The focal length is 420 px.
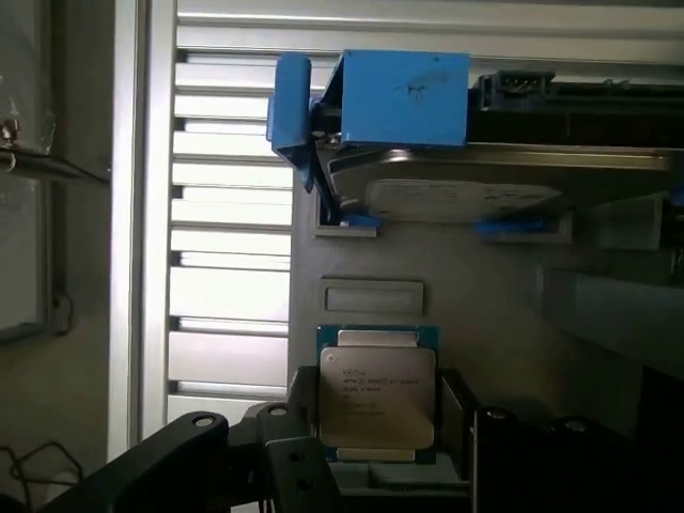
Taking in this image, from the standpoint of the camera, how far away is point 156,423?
10.17 inches

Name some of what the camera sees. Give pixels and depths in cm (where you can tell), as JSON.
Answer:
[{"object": "hard drive", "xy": [502, 199]}, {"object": "cpu", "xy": [376, 394], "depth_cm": 13.9}]

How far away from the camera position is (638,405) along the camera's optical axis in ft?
0.720

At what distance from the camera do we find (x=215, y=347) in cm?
25.6

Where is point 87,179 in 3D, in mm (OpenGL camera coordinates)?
(-335, 109, -549)

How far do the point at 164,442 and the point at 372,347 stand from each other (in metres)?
0.073

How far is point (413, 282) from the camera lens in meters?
0.231

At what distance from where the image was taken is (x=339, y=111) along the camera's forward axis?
0.300 feet

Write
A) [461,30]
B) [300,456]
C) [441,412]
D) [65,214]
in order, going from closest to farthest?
[300,456] → [441,412] → [461,30] → [65,214]

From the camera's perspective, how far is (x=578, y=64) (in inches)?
9.41

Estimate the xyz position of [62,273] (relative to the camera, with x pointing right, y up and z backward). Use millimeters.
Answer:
(-734, -30, -1098)

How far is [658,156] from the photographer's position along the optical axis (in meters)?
0.094

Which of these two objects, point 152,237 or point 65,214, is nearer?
point 152,237

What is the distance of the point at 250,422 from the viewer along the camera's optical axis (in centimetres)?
10.7

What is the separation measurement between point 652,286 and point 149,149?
0.260 m

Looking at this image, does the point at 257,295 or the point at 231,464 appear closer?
the point at 231,464

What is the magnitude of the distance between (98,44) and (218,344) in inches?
44.44

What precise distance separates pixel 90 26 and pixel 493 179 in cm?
128.6
